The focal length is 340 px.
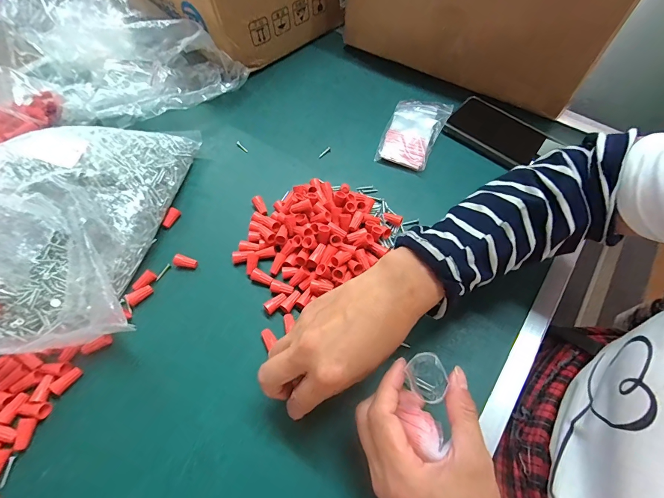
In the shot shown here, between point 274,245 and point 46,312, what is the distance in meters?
0.209

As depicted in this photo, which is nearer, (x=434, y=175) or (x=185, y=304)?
(x=185, y=304)

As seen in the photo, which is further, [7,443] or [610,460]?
[7,443]

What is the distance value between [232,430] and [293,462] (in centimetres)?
5.6

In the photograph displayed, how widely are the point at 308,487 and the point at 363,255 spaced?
0.197 m

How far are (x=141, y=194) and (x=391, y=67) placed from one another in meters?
0.392

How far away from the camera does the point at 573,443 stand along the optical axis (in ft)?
0.845

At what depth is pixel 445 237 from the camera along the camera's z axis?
9.95 inches

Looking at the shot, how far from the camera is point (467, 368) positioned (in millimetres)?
307

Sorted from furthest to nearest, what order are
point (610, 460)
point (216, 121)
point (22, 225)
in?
point (216, 121), point (22, 225), point (610, 460)

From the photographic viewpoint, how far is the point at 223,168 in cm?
43.3

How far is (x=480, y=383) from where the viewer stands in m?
0.299

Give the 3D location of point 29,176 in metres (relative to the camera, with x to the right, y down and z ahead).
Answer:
(-0.273, -0.066, 0.322)

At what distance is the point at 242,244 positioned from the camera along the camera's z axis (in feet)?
1.201

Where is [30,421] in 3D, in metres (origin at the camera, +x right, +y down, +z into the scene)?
(-0.243, 0.139, 0.298)

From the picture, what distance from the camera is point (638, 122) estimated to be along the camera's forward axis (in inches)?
78.06

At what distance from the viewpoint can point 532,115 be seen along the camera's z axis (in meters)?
0.444

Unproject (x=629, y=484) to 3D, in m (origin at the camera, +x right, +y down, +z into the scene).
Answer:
(0.180, 0.142, 0.201)

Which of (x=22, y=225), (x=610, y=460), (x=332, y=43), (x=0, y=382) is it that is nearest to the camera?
(x=610, y=460)

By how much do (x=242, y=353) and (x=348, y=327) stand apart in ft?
0.430

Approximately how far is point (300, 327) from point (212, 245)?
0.171 m

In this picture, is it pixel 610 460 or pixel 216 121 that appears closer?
pixel 610 460

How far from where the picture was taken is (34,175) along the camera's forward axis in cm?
32.5
